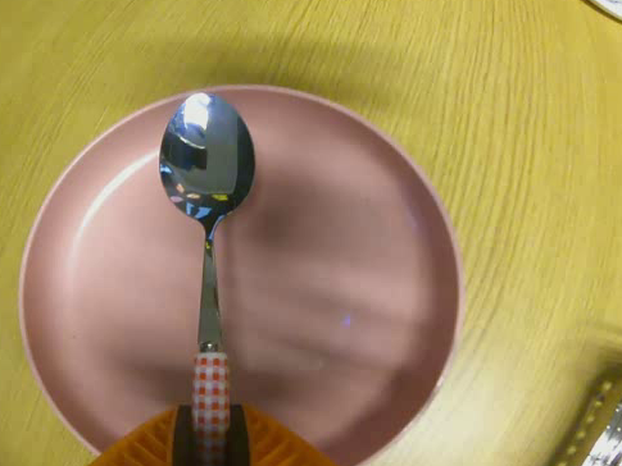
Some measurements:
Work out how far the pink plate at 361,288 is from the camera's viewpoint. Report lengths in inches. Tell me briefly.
The pink plate at 361,288 sits about 7.3 in away.
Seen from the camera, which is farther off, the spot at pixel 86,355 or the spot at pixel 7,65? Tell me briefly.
the spot at pixel 7,65
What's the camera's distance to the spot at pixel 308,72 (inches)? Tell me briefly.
I'd estimate 8.9 in.
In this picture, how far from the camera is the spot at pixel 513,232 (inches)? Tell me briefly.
Its depth is about 7.7 in.
